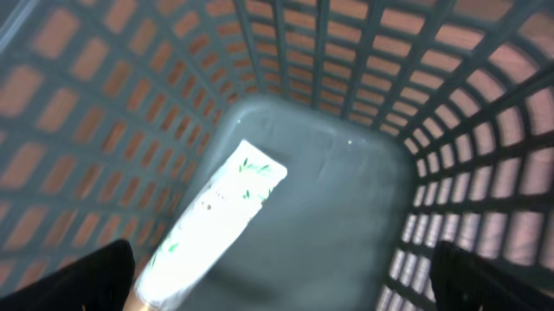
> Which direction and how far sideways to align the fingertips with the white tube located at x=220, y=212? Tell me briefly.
Best guess: 59 millimetres to the left.
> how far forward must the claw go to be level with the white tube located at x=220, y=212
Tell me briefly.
Something like 165 millimetres.
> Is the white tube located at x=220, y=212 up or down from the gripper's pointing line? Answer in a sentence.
You'd move down.
